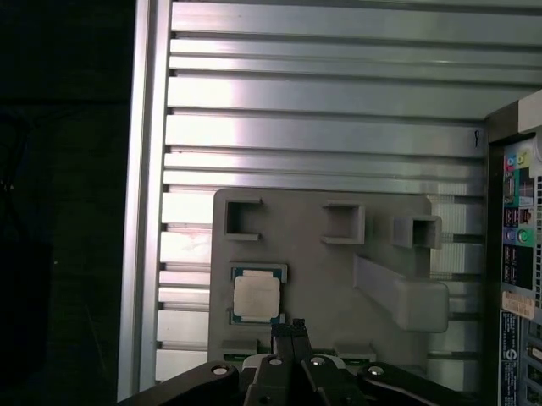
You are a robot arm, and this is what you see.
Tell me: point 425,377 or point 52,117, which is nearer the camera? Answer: Point 425,377.
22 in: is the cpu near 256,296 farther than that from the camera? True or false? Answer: False.
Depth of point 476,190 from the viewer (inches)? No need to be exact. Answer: ~13 in.
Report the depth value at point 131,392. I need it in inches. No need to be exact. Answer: ~13 in.
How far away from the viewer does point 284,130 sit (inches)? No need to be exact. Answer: ~14 in.
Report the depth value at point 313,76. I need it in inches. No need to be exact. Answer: ~14 in.
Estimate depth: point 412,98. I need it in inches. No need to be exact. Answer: ~14 in.
